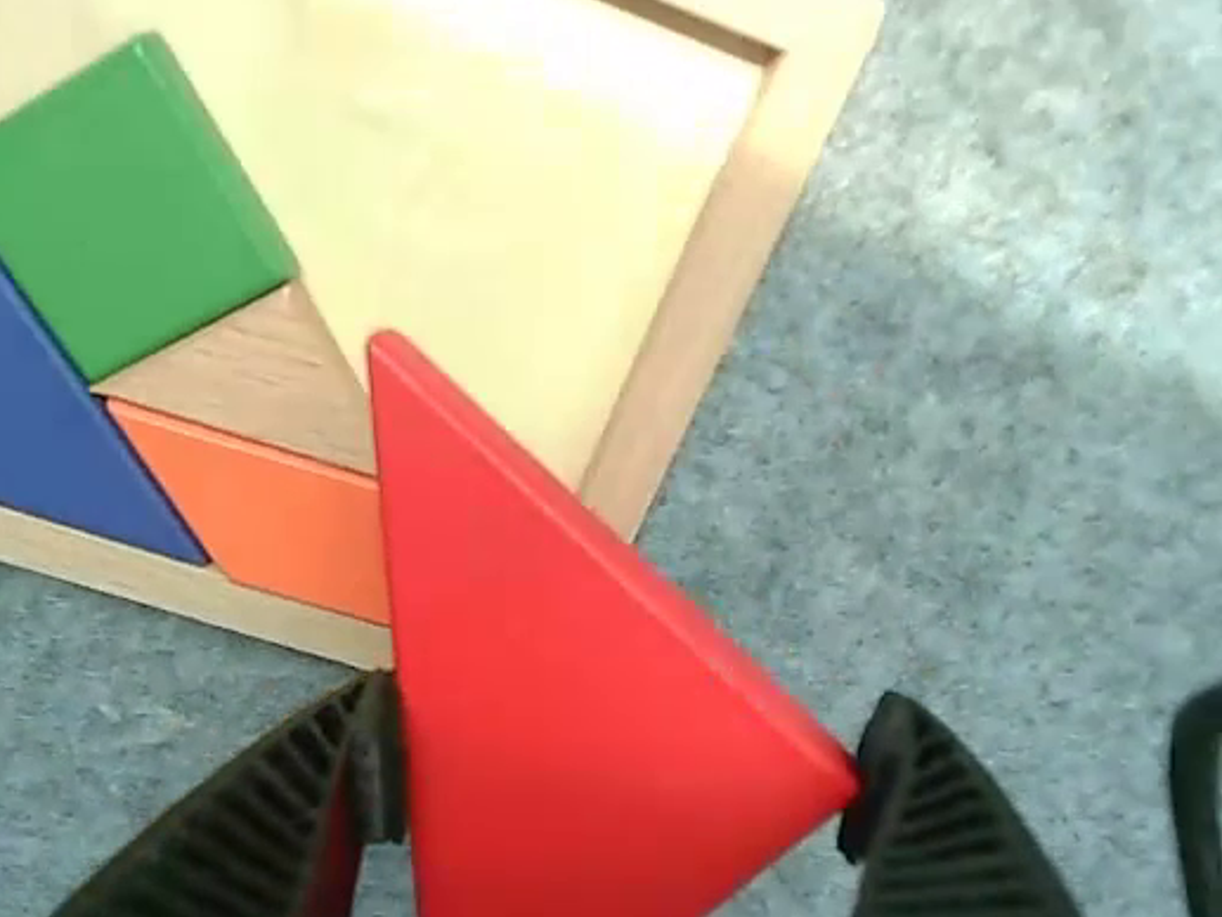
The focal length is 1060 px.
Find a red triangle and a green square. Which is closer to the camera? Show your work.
Red triangle: pixel (613, 766), depth ≈ 11.8 cm
Green square: pixel (107, 192), depth ≈ 14.3 cm
Comparison: 11.8 < 14.3
Answer: red triangle
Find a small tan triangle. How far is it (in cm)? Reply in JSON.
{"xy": [265, 376], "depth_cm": 15.7}
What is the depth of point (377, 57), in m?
0.142
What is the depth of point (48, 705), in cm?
19.5
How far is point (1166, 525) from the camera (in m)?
0.177
